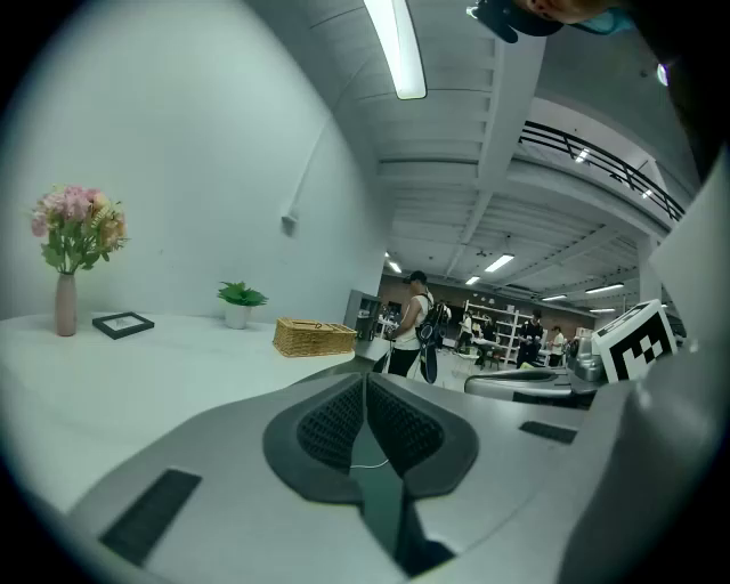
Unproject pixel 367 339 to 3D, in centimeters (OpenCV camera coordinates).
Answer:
(4.7, 64.4, 222.8)

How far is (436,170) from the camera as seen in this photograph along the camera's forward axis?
1644mm

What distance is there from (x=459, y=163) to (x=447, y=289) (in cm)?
379.7

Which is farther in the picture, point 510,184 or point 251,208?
point 510,184

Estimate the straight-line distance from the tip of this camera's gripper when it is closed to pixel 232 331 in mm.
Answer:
678

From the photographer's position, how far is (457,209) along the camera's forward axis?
2378mm

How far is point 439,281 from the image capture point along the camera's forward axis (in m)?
4.83

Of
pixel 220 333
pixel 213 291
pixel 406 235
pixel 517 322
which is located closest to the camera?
pixel 220 333

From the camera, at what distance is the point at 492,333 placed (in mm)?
4205

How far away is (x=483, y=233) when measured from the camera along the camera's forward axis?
8.918ft

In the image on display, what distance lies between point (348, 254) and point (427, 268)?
11.679 feet

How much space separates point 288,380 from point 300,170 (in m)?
1.06

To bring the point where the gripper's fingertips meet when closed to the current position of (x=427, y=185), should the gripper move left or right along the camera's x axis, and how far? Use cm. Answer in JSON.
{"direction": "right", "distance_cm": 86.4}

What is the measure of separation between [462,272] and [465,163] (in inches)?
137.75

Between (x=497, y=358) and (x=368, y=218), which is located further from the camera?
(x=497, y=358)

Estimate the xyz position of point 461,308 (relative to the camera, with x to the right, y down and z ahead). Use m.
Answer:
(2.763, 0.510, 4.525)

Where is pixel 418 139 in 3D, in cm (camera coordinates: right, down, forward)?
(55.3, -155.8, 139.8)

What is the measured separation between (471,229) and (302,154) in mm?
2787

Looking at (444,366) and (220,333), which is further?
(444,366)

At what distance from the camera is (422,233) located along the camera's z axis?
3.46 m

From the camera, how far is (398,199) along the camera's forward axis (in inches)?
101.33

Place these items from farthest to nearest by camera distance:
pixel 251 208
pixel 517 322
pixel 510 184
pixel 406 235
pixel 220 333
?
1. pixel 517 322
2. pixel 406 235
3. pixel 510 184
4. pixel 251 208
5. pixel 220 333

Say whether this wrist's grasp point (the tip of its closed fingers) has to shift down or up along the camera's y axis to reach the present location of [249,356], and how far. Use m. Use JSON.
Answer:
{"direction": "down", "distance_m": 0.137}

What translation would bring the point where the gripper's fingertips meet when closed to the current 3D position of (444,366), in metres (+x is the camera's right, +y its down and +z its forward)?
(1.928, 1.792, 3.655)

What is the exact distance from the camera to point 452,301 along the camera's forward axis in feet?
15.38

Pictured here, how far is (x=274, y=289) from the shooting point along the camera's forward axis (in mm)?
899

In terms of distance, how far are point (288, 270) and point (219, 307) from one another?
436 mm
